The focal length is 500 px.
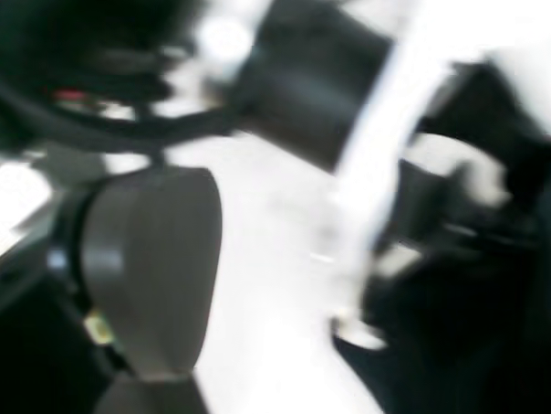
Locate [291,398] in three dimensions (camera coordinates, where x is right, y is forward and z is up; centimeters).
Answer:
(1.0, 28.1, -10.6)

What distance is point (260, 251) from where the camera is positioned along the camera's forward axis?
0.32 meters

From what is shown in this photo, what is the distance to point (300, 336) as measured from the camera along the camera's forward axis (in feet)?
0.95

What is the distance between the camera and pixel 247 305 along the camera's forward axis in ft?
1.04

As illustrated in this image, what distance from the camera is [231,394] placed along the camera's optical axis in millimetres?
304

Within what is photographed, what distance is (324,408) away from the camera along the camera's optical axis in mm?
268

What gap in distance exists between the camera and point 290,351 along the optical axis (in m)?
0.29

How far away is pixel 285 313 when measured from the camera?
29.9 cm

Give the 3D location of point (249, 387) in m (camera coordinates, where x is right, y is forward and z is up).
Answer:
(-0.014, 0.298, -0.105)

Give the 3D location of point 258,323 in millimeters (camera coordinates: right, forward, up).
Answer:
(-8, 307, -70)

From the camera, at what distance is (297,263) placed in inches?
11.90

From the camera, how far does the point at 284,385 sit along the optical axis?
0.29m
